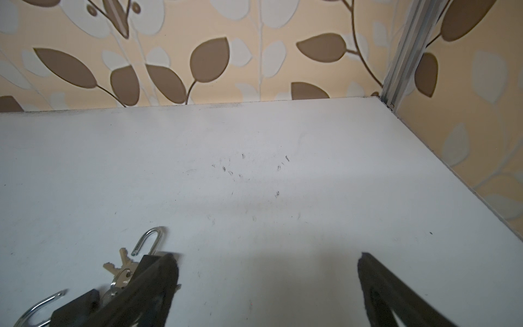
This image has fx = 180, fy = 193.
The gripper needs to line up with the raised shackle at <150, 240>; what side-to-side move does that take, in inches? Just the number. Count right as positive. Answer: -5.0
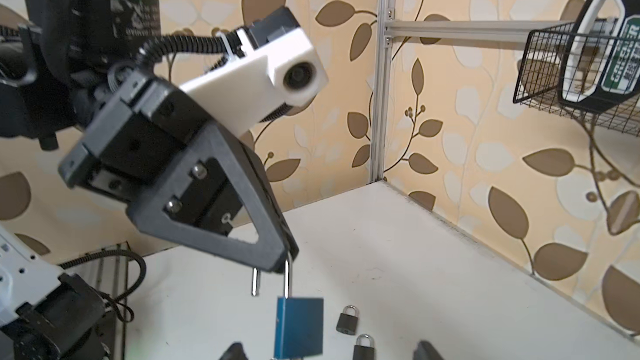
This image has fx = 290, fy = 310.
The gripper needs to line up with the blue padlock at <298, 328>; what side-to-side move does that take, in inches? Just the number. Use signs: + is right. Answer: -0.5
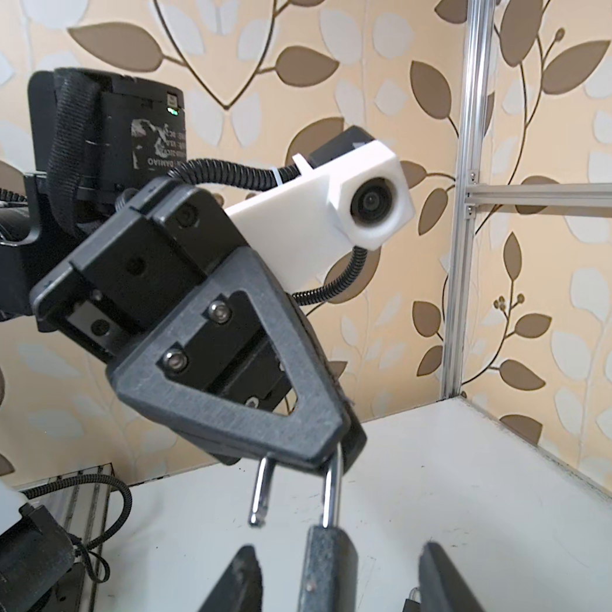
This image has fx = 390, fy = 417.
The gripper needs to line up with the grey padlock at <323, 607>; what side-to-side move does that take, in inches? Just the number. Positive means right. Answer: -0.1
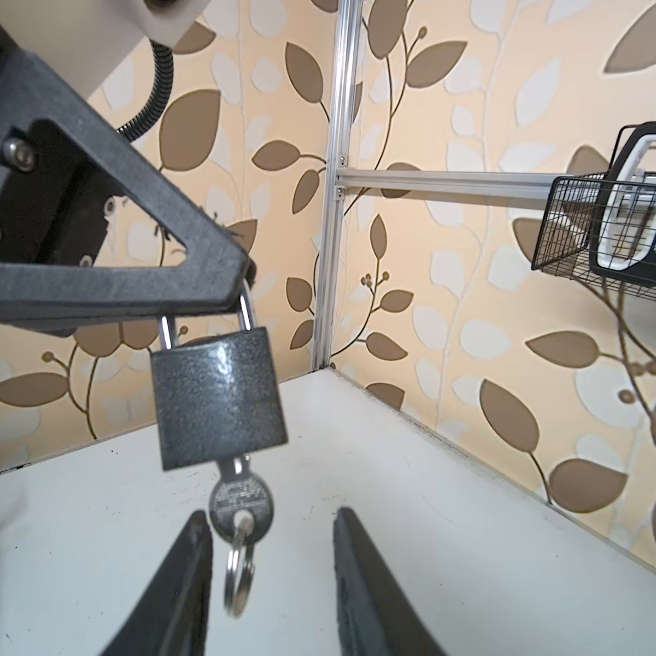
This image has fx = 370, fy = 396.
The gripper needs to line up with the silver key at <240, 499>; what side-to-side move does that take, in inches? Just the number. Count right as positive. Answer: -0.3
